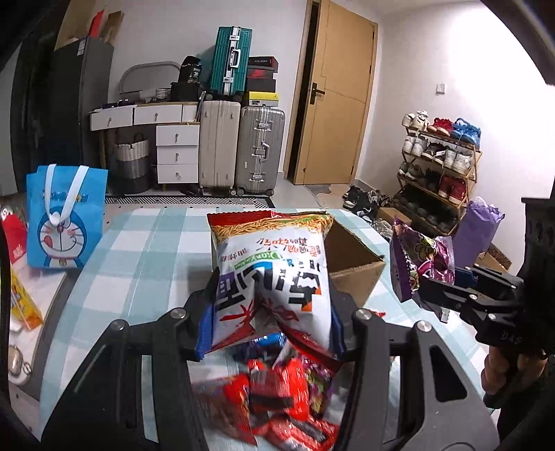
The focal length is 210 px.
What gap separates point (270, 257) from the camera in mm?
88

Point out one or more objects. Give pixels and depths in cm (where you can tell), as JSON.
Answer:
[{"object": "checked tablecloth", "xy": [139, 249], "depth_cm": 36.3}, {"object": "wooden door", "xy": [340, 97], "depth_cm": 194.3}, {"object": "open cardboard box", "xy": [357, 270], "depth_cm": 22.9}, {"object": "blue cartoon tote bag", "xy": [65, 218]}, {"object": "shoe rack", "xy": [440, 162], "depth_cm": 110.8}, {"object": "white noodle-snack bag", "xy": [273, 277], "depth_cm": 8.2}]

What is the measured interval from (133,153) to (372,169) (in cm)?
252.8

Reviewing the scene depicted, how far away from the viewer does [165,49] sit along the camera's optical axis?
1.356m

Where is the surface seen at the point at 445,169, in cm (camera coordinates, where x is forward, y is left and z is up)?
(113.2, -126.7, 34.5)

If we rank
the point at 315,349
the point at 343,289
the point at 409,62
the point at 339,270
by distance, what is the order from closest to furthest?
the point at 315,349 < the point at 343,289 < the point at 339,270 < the point at 409,62

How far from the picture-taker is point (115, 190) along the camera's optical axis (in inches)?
59.75

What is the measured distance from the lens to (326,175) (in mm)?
2359

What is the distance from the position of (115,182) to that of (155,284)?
175.4 centimetres

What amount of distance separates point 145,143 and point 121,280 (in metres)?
1.605

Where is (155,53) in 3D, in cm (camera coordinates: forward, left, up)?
(135.0, 108.6, 154.9)

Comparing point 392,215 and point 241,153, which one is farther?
point 241,153

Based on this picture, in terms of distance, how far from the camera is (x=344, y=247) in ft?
1.006

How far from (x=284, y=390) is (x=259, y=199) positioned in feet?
5.501

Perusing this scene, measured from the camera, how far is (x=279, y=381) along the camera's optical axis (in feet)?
0.479

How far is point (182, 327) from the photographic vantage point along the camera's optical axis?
68 millimetres

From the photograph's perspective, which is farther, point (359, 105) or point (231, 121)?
point (359, 105)

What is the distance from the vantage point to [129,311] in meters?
0.240
